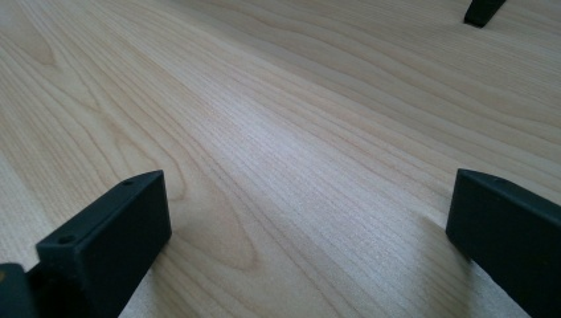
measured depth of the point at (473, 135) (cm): 16.9
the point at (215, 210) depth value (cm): 13.8
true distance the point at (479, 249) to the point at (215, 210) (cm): 10.5
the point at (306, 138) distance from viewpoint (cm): 16.6
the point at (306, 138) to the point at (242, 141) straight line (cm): 3.6
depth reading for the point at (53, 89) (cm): 18.7
